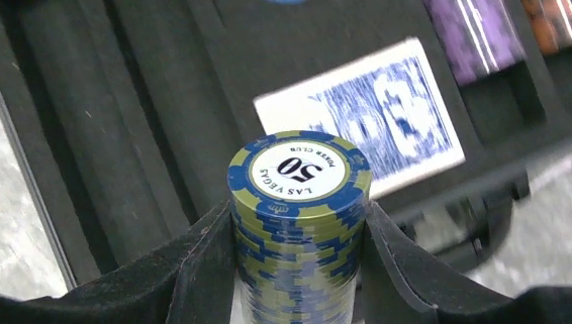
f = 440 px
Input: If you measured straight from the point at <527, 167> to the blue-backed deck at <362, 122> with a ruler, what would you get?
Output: ~9.5 centimetres
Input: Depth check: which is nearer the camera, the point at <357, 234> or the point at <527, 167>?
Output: the point at <357, 234>
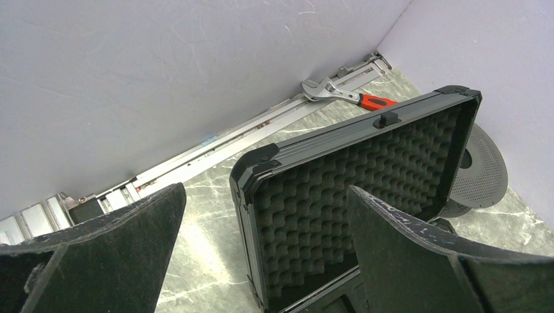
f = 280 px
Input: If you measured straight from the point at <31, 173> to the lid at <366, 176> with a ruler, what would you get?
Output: ~39.3 centimetres
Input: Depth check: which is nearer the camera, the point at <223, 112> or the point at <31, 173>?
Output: the point at <31, 173>
